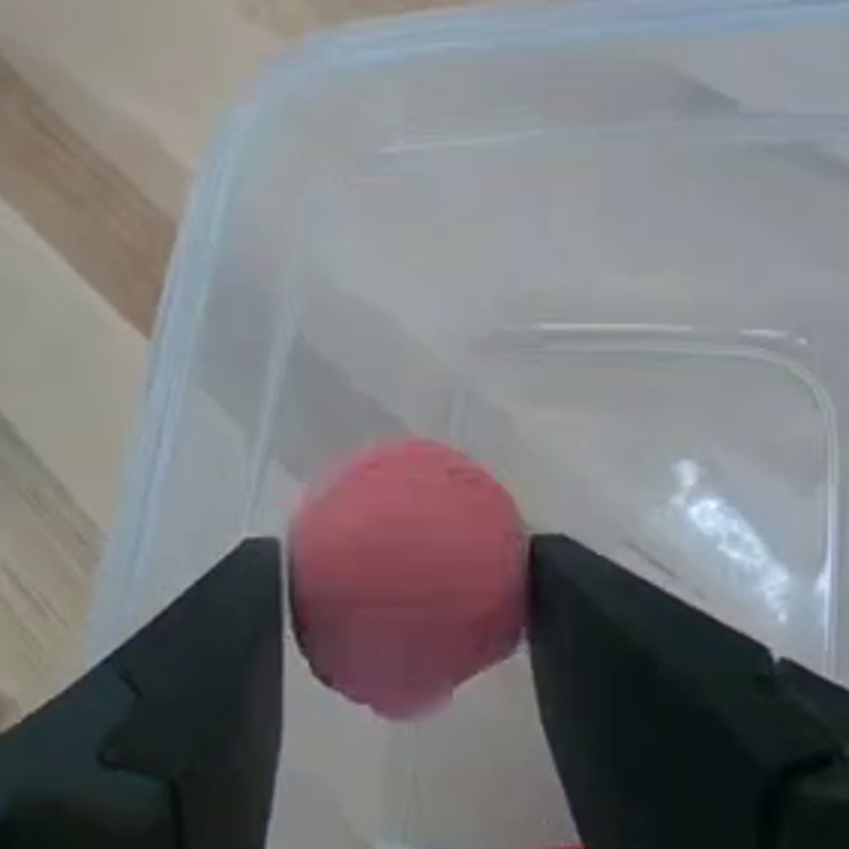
For a two-finger grasp, how wide is the pink ball? Report lengths in cm. Number only.
2.8
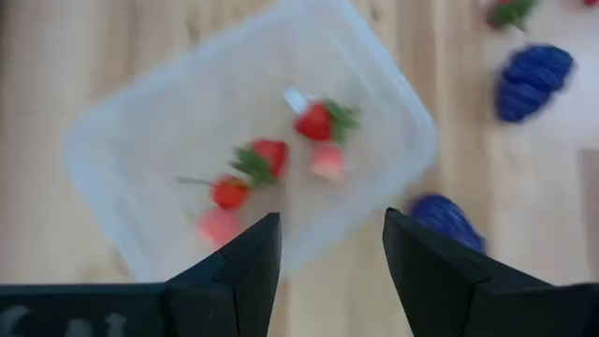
For a two-finger grasp, how wide is the small strawberry at column 328, row 167? Report lengths in cm. Number only.
2.6
